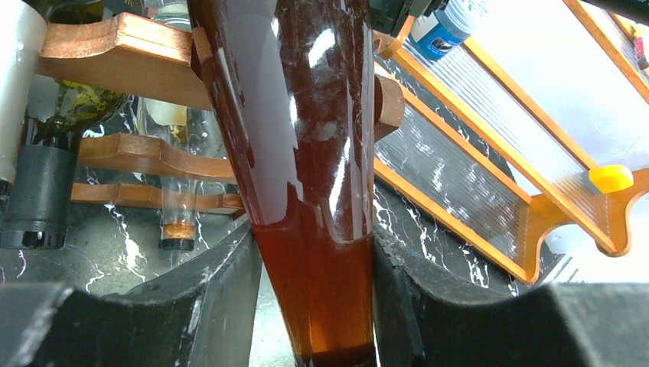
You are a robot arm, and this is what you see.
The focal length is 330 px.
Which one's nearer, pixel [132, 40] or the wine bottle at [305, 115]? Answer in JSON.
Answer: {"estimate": "wine bottle at [305, 115]"}
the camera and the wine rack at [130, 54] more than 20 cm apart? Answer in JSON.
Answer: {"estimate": false}
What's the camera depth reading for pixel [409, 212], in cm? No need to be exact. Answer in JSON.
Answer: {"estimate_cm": 53}
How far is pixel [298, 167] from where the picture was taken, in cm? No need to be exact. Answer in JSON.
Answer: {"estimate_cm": 10}
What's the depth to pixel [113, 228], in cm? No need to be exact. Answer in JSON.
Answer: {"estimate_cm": 32}
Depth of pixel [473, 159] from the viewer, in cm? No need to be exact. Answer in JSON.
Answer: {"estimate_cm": 65}
